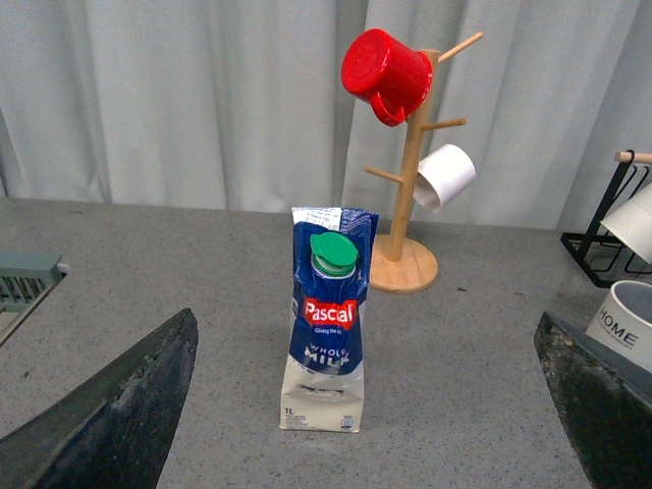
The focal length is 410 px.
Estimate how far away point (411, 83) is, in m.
0.408
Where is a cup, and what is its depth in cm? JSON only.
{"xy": [385, 73], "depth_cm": 38.8}
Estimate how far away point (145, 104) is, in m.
0.617
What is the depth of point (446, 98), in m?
0.582
